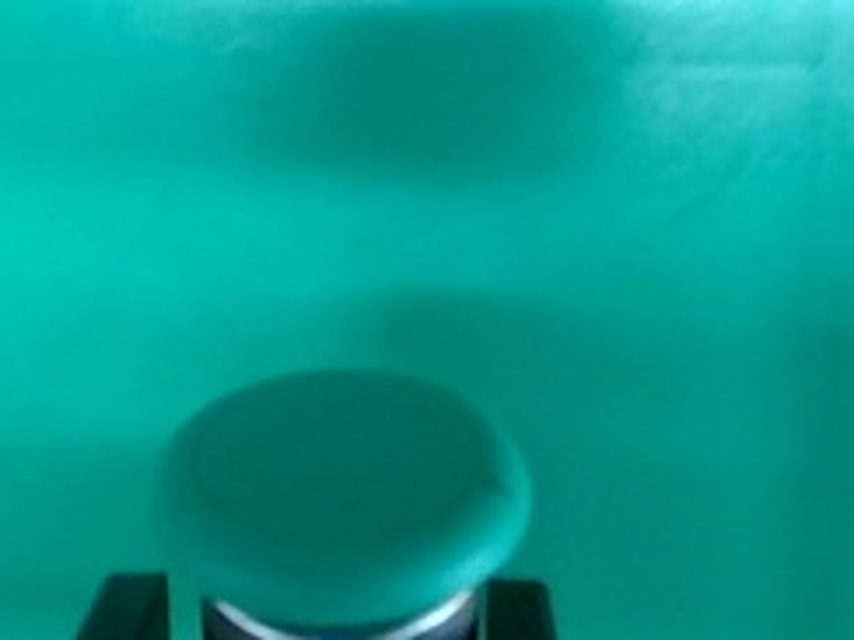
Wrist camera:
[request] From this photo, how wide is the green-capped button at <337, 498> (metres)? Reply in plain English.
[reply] The real-world width of the green-capped button at <337, 498> is close to 0.038 metres.
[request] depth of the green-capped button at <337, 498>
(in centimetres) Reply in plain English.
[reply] Along the camera's viewing axis, the green-capped button at <337, 498> is 14.0 centimetres out.
